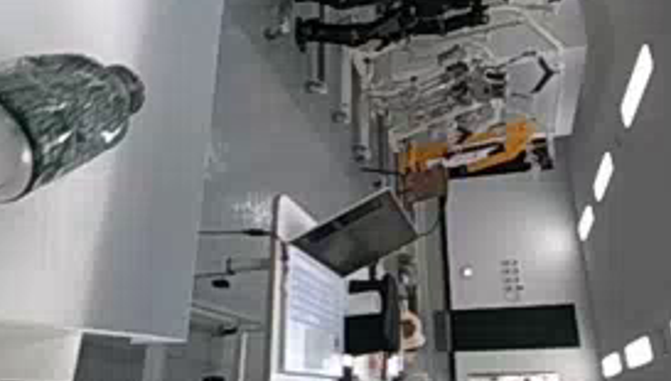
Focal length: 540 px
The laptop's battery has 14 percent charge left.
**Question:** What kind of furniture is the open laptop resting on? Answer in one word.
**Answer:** Table

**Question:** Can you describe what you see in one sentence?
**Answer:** The view is turned on its side and shows a lab-like room with a dark green patterned bottle on a pale surface, an open laptop, metal frames and robotic-looking equipment, and bright ceiling lights.

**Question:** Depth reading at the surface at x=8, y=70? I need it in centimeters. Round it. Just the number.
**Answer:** 31

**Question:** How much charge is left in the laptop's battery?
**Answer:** The laptop's battery has 14 percent charge left.

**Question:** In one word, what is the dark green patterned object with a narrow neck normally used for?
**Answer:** Drinking

